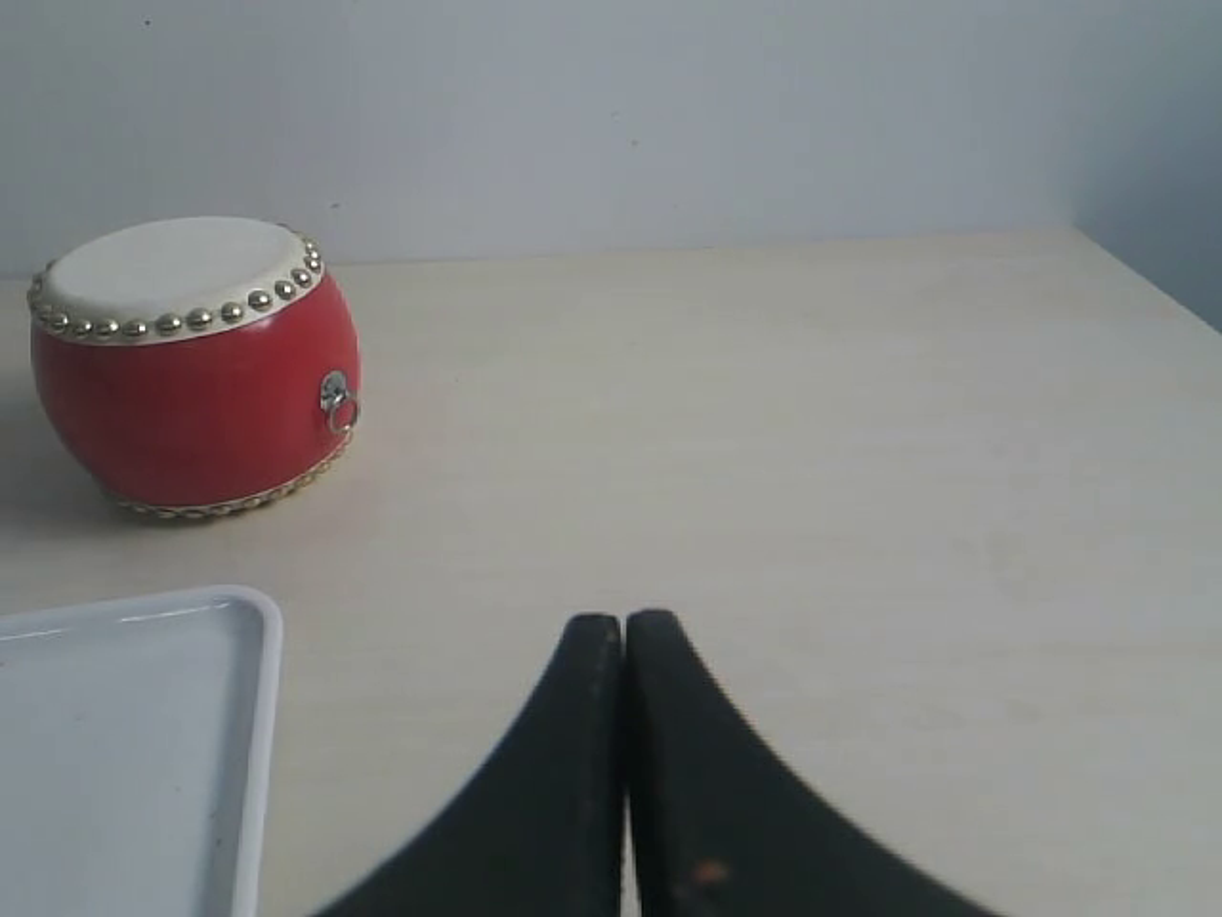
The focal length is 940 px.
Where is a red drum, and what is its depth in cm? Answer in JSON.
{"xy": [193, 373], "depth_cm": 38.6}
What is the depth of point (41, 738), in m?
0.331
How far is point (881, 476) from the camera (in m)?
0.457
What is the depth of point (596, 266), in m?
0.671
